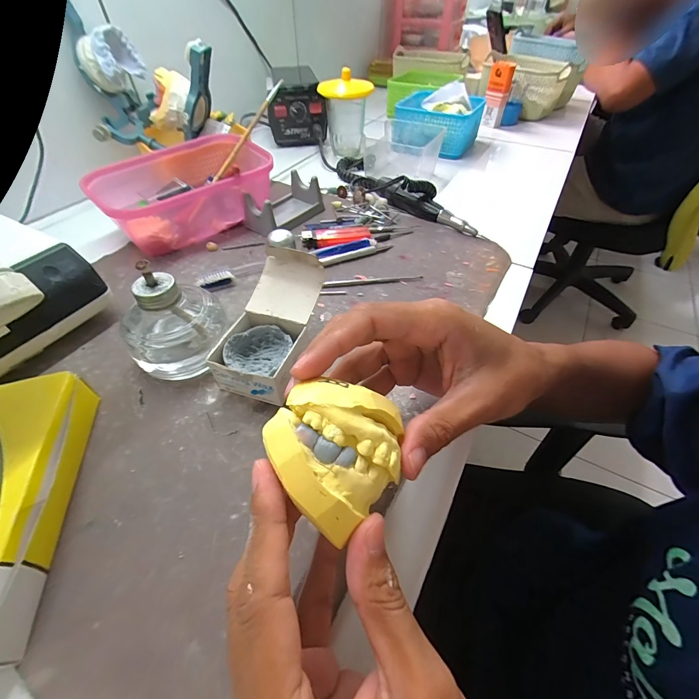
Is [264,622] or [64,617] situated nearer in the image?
[264,622]

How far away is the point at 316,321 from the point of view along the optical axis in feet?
1.006

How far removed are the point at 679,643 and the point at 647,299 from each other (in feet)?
6.346

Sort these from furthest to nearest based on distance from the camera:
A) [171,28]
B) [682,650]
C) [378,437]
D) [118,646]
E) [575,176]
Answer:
1. [575,176]
2. [171,28]
3. [682,650]
4. [118,646]
5. [378,437]

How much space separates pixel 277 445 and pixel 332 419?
24 millimetres

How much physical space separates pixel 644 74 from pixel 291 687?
48.37 inches

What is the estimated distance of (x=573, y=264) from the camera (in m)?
1.442

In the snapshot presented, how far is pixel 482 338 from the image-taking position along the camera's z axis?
17.5 cm

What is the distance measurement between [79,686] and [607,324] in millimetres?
1830

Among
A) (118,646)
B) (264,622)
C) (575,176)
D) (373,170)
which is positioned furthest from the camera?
(575,176)

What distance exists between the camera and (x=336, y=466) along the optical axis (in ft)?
0.430

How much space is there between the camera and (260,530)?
11.6 centimetres

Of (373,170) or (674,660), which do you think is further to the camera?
(373,170)

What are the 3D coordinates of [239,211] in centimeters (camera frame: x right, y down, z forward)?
(-13.9, -17.5, 42.1)

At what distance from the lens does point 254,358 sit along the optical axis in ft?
0.868

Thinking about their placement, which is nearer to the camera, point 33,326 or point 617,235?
point 33,326

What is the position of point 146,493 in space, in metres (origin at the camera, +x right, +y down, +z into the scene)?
(-0.126, 0.089, 0.207)

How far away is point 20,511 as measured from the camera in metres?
0.171

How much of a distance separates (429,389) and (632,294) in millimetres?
1887

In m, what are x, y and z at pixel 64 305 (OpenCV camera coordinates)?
(-0.228, -0.035, 0.268)

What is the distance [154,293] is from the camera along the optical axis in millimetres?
230

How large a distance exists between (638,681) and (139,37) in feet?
3.353

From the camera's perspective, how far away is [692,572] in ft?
0.733
